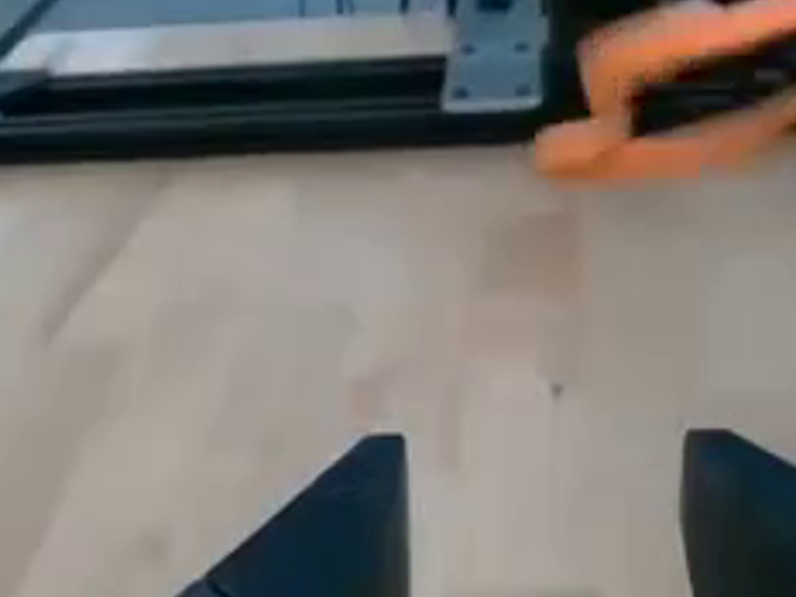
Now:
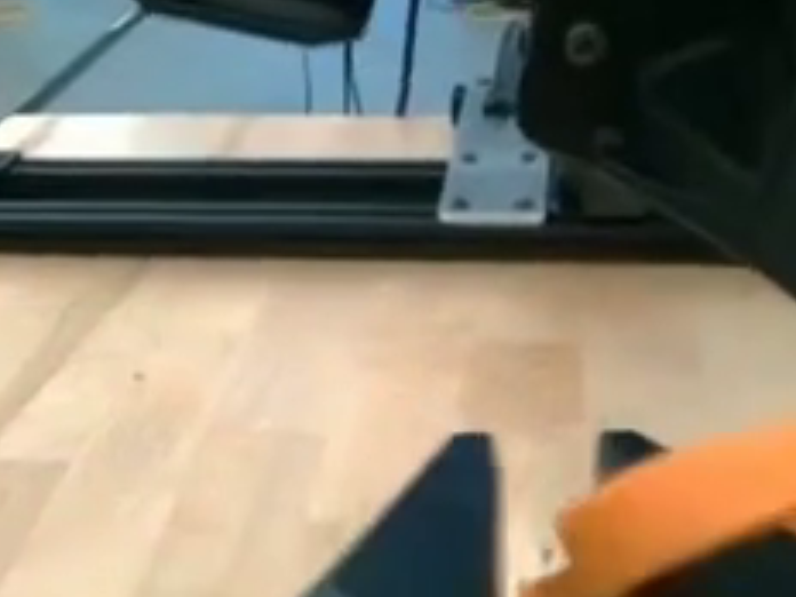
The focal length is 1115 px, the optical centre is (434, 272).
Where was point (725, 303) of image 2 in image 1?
[710, 172]
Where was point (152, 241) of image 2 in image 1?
[180, 146]
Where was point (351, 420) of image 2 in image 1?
[378, 292]
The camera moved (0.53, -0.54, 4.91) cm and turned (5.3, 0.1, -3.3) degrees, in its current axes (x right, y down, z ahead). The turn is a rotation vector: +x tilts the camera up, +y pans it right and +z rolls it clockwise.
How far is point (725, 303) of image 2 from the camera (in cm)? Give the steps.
Same point in image 1: (710, 172)
Lens distortion: small
Without the rotation = (710, 172) rotated by (-5.3, -0.1, 3.3) degrees = (709, 291)
Disparity in x = 709 − 725 = -16 px
Pixels from centre = 709 − 434 = 275 px
Depth = (focal length × move right − pixels from centre × move ahead) ÷ disparity = (1115 × 0.53 − 275 × 4.91) ÷ (-16) = (590.95 − 1350.25) ÷ (-16) = -759.3 ÷ (-16) = 47.5 cm
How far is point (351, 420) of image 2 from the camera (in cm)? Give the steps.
Same point in image 1: (378, 292)
Lens distortion: small
Without the rotation = (378, 292) rotated by (-5.3, -0.1, 3.3) degrees = (372, 392)
Disparity in y = 392 − 420 = -28 px
Pixels from centre = 392 − 272 = 120 px
Depth = (focal length × move down − pixels from centre × move ahead) ÷ disparity = (1115 × (-0.54) − 120 × 4.91) ÷ (-28) = (-602.1 − 589.2) ÷ (-28) = -1191.3 ÷ (-28) = 42.5 cm
